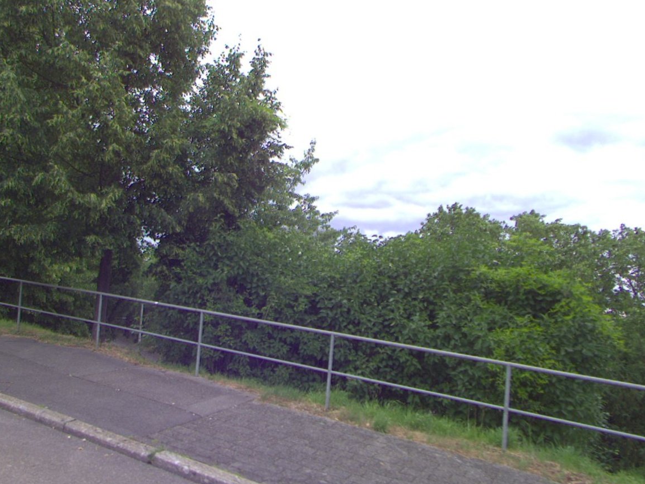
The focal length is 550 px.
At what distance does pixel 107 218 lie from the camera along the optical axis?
8.30 meters

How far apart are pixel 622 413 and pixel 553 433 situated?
8252 millimetres

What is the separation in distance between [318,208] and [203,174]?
9.54 metres

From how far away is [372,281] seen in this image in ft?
30.1

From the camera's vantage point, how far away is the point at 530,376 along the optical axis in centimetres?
723

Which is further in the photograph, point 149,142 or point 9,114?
point 149,142

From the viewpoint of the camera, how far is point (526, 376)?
23.7 ft

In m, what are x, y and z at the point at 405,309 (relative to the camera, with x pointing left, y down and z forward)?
(-1.29, 1.03, 8.86)

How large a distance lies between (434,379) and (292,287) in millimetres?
2541

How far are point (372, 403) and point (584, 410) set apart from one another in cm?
284

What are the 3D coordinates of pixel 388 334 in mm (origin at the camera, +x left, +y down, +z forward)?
(-1031, 1424, 8916)

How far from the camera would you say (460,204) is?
53.3 metres

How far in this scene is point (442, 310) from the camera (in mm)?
8781

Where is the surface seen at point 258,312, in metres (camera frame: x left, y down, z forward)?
(1.02, 1.07, 8.68)

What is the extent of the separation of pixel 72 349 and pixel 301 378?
3698 mm

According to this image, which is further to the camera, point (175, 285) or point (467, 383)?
point (175, 285)

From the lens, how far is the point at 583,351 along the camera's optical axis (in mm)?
7810

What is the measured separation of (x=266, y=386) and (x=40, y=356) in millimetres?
3453

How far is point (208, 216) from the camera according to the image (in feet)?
30.4

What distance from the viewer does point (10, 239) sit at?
26.9 feet

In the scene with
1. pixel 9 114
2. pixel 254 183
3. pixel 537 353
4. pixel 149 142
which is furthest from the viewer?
pixel 254 183

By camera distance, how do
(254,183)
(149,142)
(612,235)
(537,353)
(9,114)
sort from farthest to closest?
1. (612,235)
2. (254,183)
3. (149,142)
4. (9,114)
5. (537,353)

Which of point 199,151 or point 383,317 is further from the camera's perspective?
point 199,151
